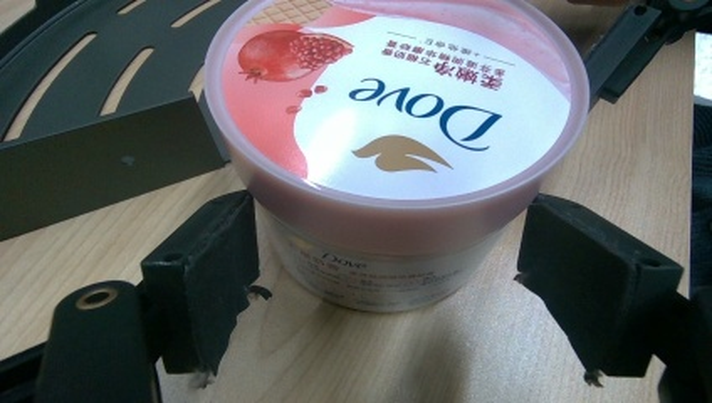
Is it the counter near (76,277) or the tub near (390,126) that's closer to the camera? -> The tub.
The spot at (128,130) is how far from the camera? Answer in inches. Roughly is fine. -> 5 inches.
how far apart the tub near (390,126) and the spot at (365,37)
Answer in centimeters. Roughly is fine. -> 3 centimeters.
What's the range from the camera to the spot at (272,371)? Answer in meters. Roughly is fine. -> 0.12 meters.
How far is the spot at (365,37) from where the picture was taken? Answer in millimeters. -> 88 millimeters.
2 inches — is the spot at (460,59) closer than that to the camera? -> No.
